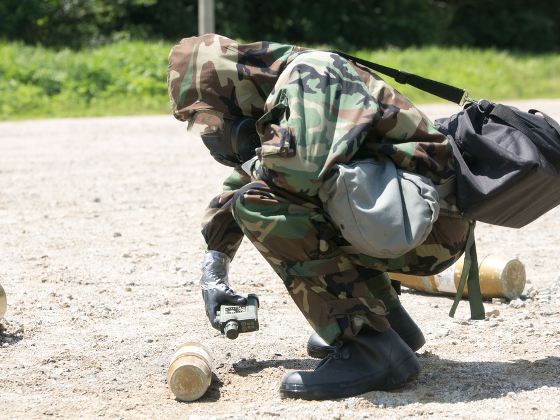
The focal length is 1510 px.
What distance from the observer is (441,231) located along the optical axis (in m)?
5.67

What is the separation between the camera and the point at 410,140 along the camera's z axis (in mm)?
5443

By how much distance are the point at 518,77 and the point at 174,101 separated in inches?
1185

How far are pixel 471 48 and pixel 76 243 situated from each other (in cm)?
4704

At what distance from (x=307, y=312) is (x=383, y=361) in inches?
13.3

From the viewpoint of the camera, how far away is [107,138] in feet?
66.6

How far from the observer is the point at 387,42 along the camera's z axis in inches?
2037

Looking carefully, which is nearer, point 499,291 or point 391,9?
point 499,291

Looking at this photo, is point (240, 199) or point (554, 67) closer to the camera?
point (240, 199)

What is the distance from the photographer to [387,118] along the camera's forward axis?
17.3 feet

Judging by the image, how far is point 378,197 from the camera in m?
5.09

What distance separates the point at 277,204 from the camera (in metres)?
5.30

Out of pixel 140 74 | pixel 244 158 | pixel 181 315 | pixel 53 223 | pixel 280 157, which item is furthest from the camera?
pixel 140 74

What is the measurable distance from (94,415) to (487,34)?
181ft

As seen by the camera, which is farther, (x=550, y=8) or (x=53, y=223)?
(x=550, y=8)

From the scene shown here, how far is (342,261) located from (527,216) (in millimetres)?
749

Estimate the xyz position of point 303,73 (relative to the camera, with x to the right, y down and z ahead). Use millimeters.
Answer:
(81, -474, 5246)

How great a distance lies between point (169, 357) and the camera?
6.45 meters

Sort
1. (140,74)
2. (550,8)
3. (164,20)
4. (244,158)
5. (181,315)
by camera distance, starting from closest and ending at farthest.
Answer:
(244,158)
(181,315)
(140,74)
(164,20)
(550,8)

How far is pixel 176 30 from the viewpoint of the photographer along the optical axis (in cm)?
4780

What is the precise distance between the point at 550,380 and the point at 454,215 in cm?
75

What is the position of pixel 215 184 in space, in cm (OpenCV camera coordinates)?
(-63, -24, 1459)

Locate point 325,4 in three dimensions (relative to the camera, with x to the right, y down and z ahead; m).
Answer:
(1.62, -7.21, 52.94)
